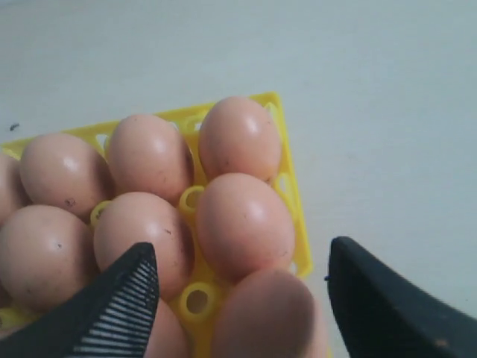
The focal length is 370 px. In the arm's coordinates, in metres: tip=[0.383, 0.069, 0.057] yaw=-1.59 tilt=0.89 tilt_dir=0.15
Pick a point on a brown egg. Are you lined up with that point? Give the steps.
Brown egg: at (244, 223)
Where the gripper would land if lowered vertically: (248, 277)
Gap right in the image ≈ -0.001 m
Gap up in the image ≈ 0.021 m
Image right, in the arm's axes = (cos(yaw), sin(yaw)) = (cos(-1.59), sin(-1.59)) = (-0.019, -1.000)
Image up, in the arm's axes = (-sin(yaw), cos(yaw)) = (1.000, -0.019)
Move = gap right * image right + gap up * image up = -0.001 * (-0.019, -1.000) + 0.021 * (1.000, -0.019) = (0.021, 0.001) m
Target = tip + move = (0.383, 0.069) + (0.021, 0.001) = (0.404, 0.070) m
Length of the move = sqrt(0.021^2 + 0.001^2) = 0.021 m
Lined up (within 0.02 m)? 0.021 >= 0.02, so no
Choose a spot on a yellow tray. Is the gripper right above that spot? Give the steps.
Yellow tray: at (188, 119)
Where the gripper would land if lowered vertically: (248, 277)
Gap right in the image ≈ -0.038 m
Gap up in the image ≈ 0.094 m
Image right, in the arm's axes = (cos(yaw), sin(yaw)) = (cos(-1.59), sin(-1.59)) = (-0.019, -1.000)
Image up, in the arm's axes = (-sin(yaw), cos(yaw)) = (1.000, -0.019)
Move = gap right * image right + gap up * image up = -0.038 * (-0.019, -1.000) + 0.094 * (1.000, -0.019) = (0.095, 0.036) m
Target = tip + move = (0.383, 0.069) + (0.095, 0.036) = (0.478, 0.105) m
Length of the move = sqrt(0.095^2 + 0.036^2) = 0.102 m
Lined up (within 0.02 m)? 0.102 >= 0.02, so no
